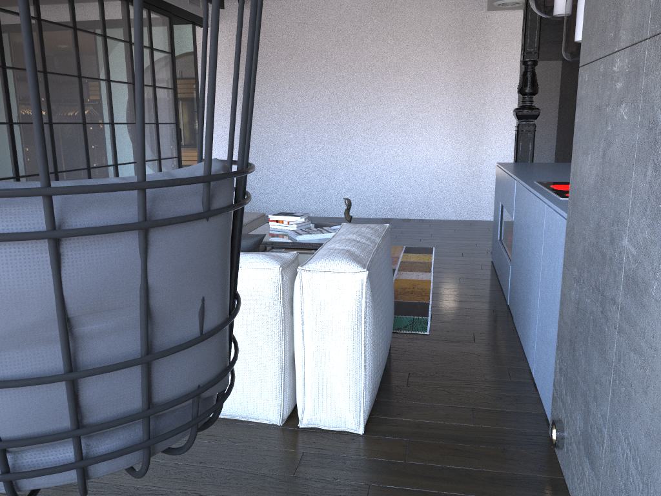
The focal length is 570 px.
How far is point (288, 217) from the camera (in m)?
4.33
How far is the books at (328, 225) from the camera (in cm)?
430.8
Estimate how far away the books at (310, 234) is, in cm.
398.2
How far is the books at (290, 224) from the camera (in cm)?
434.5
